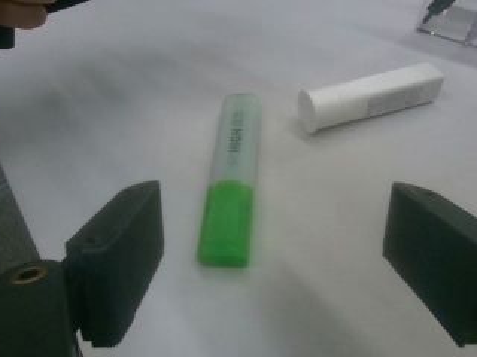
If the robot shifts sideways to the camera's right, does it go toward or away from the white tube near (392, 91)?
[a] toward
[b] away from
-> a
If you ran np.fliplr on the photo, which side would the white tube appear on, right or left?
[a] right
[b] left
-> b
